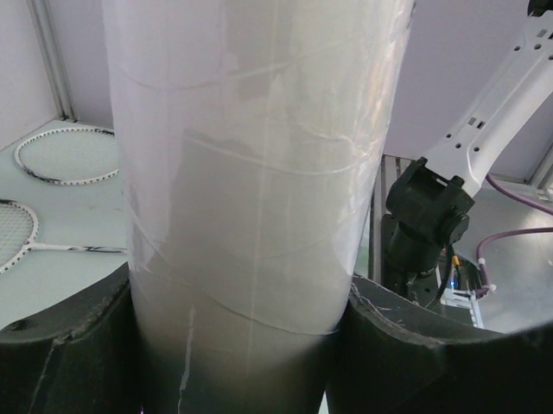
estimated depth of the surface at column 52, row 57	780 millimeters
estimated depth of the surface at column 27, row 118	760 millimeters
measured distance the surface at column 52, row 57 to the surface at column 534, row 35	864 millimeters
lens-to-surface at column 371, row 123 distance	67 millimeters
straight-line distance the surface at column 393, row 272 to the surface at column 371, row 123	470 millimeters
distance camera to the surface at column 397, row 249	495 millimeters
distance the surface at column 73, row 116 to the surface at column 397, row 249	804 millimeters
